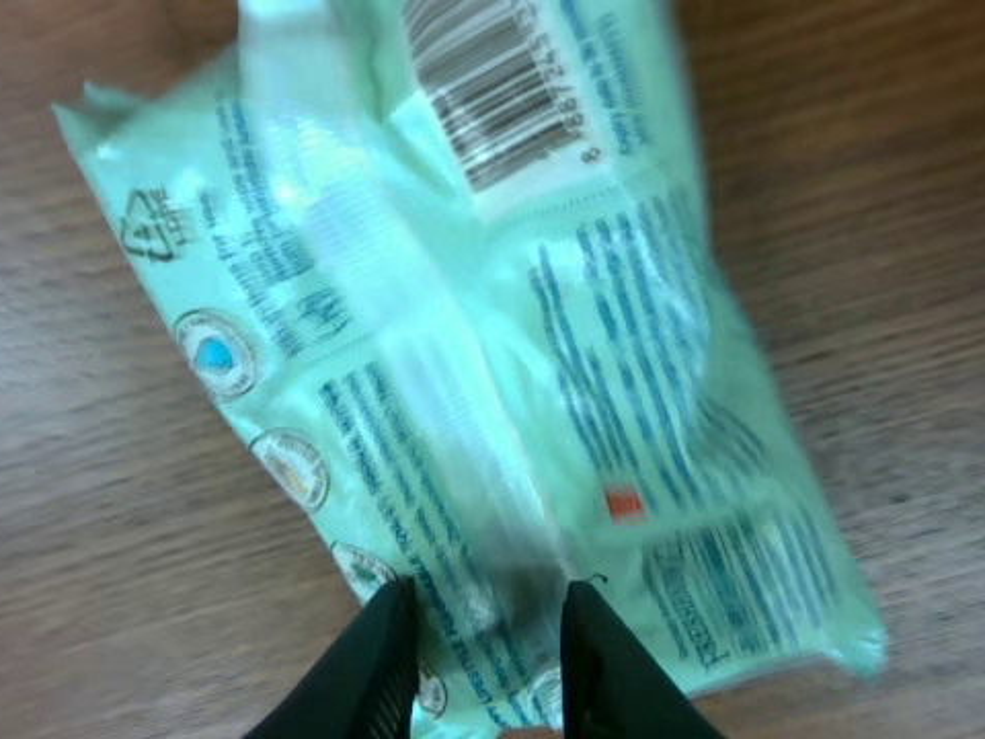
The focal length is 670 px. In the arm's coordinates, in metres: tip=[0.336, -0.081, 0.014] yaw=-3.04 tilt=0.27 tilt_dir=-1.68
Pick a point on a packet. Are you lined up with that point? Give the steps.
Packet: at (405, 212)
Going straight down, the gripper lands at: (485, 592)
Error right in the picture ≈ -0.010 m
Error up in the picture ≈ 0.055 m
Picture right, in the arm's axes = (cos(yaw), sin(yaw)) = (cos(-3.04), sin(-3.04)) = (-0.995, -0.101)
Picture up, in the arm's axes = (-sin(yaw), cos(yaw)) = (0.101, -0.995)
Move = error right × picture right + error up × picture up = -0.010 × (-0.995, -0.101) + 0.055 × (0.101, -0.995) = (0.016, -0.054) m
Target = tip + move = (0.336, -0.081) + (0.016, -0.054) = (0.352, -0.135) m
Length of the move = √(0.016² + (-0.054)²) = 0.056 m
Lined up (within 0.02 m)? 0.056 ≥ 0.02, so no
